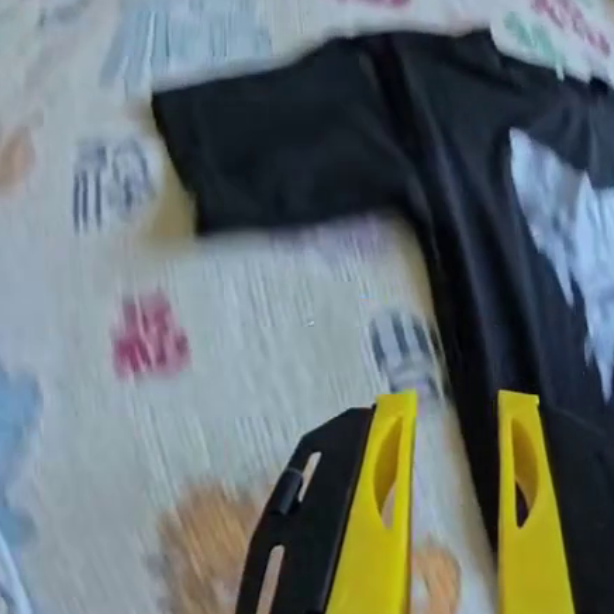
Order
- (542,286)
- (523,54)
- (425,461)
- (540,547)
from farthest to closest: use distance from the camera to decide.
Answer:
1. (523,54)
2. (542,286)
3. (425,461)
4. (540,547)

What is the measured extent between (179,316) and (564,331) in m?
0.28

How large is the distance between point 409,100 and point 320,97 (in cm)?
7.1

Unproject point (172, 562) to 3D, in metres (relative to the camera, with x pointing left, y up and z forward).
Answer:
(0.086, -0.132, 0.192)

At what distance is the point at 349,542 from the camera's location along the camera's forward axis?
0.07 meters

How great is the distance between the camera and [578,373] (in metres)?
0.26

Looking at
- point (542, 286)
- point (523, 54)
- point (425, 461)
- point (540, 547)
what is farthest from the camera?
point (523, 54)

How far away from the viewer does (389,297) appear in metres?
0.26

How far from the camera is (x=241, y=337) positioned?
23.5cm

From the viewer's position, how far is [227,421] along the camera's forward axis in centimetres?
22.0

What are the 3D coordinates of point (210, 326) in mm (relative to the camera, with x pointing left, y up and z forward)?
(56, -10, 235)

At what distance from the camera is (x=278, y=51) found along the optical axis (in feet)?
1.02

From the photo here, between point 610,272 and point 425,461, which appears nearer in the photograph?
point 425,461

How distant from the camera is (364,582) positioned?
60 millimetres

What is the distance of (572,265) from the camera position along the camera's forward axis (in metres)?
0.29

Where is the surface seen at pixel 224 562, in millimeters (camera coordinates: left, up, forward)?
(56, -135, 195)

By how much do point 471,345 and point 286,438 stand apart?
0.436 ft

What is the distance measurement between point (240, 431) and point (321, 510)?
0.15 metres

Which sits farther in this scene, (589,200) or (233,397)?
(589,200)

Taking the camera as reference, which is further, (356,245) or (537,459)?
(356,245)

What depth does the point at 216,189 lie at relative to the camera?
256 millimetres

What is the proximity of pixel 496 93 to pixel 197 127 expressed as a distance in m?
0.28

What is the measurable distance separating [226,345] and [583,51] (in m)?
0.63
